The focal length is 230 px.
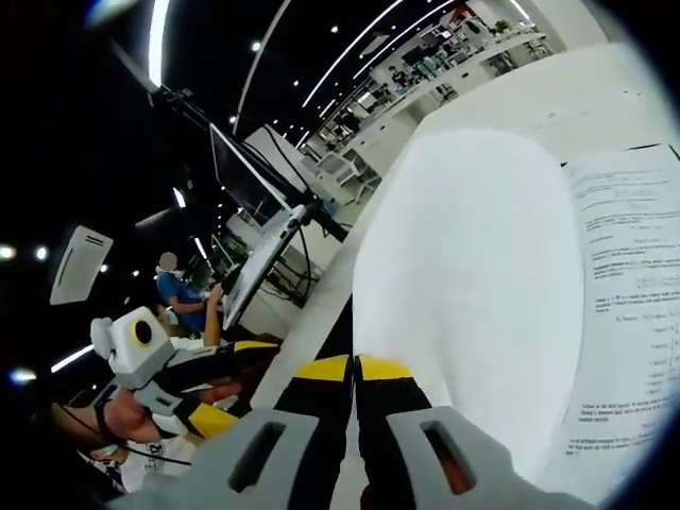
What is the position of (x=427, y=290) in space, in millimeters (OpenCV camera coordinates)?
(81, 31, 219)

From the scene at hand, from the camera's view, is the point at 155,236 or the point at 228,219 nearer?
the point at 155,236

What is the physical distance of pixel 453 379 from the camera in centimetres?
13.5

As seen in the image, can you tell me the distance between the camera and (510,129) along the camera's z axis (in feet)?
0.870

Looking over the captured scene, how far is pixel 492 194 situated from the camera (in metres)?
0.224

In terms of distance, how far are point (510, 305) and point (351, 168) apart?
3.057 m

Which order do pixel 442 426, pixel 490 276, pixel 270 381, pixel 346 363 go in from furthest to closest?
1. pixel 270 381
2. pixel 490 276
3. pixel 346 363
4. pixel 442 426

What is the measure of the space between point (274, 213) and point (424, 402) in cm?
44.4

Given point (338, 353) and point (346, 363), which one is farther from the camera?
point (338, 353)

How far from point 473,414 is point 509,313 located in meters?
0.076

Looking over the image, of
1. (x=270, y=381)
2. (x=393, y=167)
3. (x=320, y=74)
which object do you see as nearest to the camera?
(x=270, y=381)

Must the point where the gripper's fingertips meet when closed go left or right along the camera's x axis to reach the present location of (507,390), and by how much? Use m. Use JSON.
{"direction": "right", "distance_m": 0.093}

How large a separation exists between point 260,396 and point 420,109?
127.43 inches

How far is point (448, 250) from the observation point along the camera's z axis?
233 millimetres

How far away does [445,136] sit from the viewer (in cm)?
47.2

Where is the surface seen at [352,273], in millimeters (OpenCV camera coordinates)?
(6, 22, 381)

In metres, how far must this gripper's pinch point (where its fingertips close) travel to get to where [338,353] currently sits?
0.149

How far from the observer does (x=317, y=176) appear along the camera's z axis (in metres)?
3.391

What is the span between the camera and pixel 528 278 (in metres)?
0.132

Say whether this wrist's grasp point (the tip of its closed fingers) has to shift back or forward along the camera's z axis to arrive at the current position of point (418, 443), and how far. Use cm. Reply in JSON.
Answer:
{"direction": "back", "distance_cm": 8.0}

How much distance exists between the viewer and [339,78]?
13.323ft

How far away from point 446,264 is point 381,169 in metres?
2.628

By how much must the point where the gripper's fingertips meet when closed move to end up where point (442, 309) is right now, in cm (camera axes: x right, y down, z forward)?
(8.1, -1.7, 6.4)

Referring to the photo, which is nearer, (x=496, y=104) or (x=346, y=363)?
(x=346, y=363)

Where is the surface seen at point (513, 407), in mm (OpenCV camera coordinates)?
(97, 87, 84)

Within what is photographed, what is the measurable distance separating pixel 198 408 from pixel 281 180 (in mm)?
507

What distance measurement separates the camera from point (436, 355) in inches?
6.43
